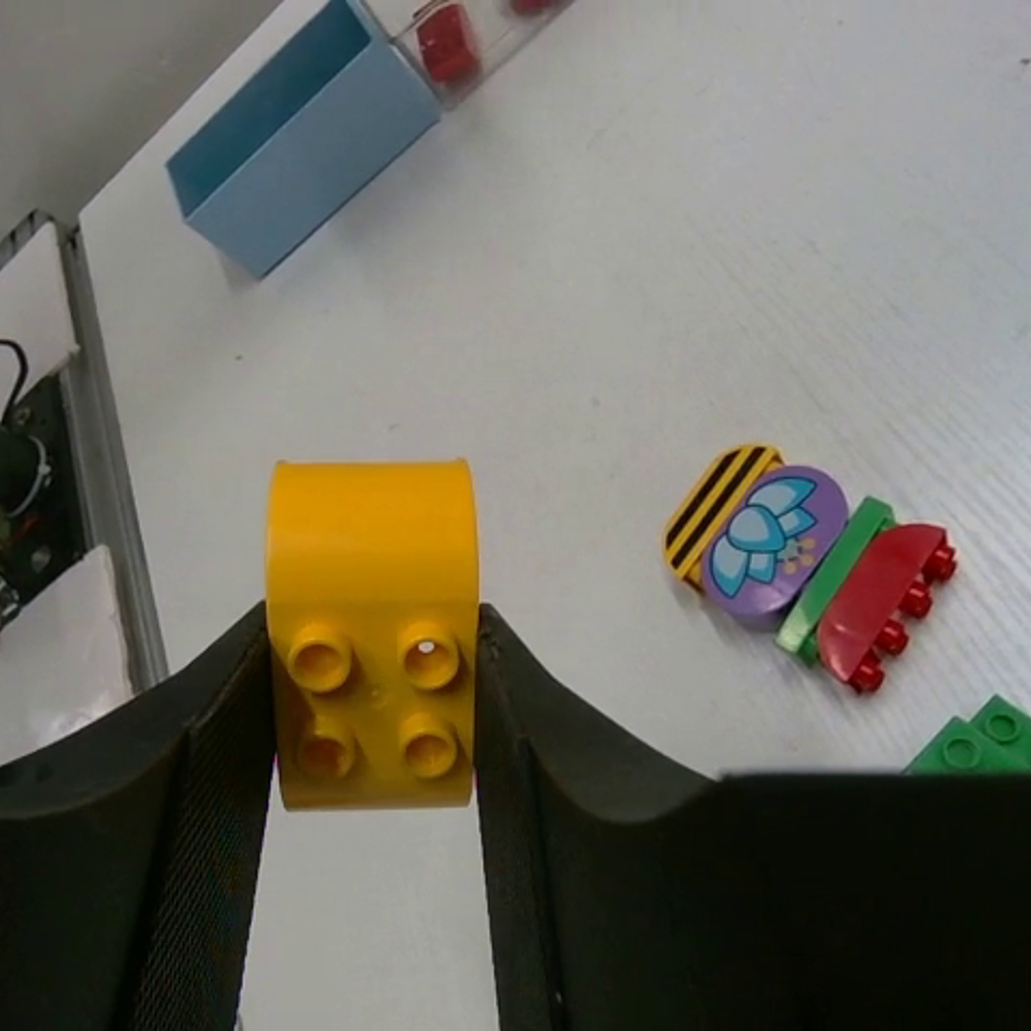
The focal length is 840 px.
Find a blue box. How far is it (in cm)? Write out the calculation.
Pixel: (336, 106)
Endpoints: (198, 230), (396, 50)
Apparent size = √((396 - 198)² + (230 - 50)²) = 268 px
Physical size ≈ 16.6 cm
Depth = focal length × physical size / apparent size = 840 × 16.6 / 268 = 52.0 cm
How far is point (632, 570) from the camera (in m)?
0.378
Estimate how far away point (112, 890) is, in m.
0.062
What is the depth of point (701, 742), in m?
0.339
